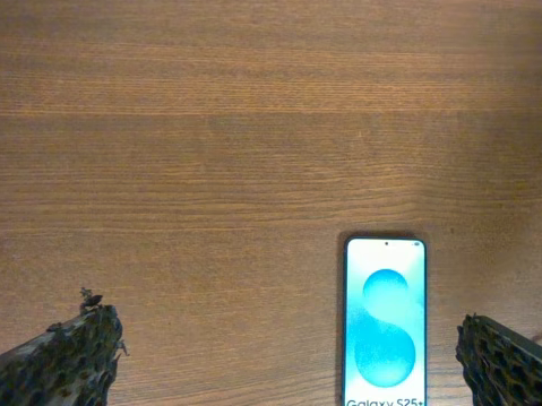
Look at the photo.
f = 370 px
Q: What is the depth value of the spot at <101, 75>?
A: Around 33.7 cm.
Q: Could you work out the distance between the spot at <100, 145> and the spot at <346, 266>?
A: Around 24.1 cm.
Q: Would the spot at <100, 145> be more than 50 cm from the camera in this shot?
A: No.
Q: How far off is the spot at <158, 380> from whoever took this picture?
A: Around 31.2 cm.
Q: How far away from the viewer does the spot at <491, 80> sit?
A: Around 36.0 cm.
